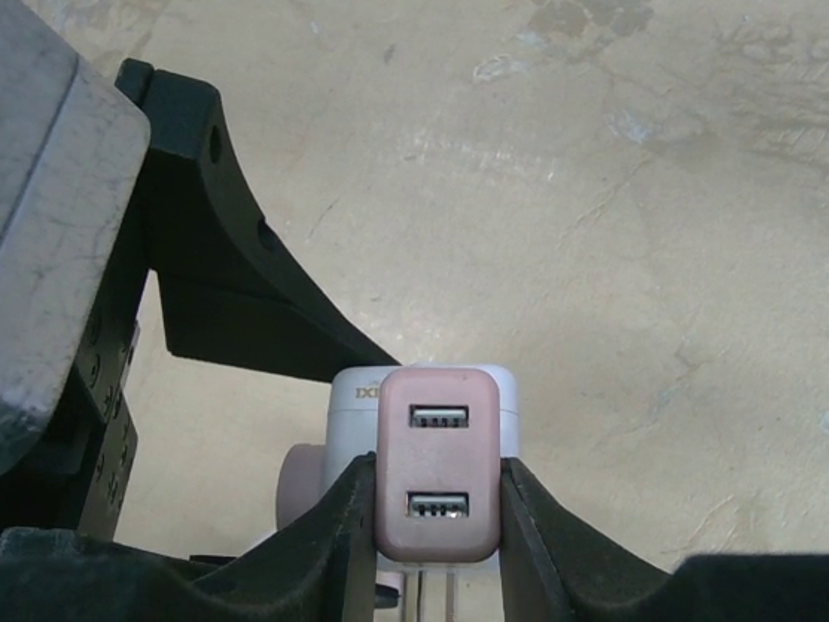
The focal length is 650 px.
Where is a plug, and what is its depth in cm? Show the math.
Position in the image: (439, 402)
Endpoints: (437, 368), (437, 563)
Apparent size = 563 - 368 = 195 px
Actual size ≈ 4.0 cm
Distance from the camera = focal length · actual size / apparent size = 650 · 4.0 / 195 = 13.3 cm
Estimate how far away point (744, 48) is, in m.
0.300
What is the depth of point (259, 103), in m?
0.378
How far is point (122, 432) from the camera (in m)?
0.161
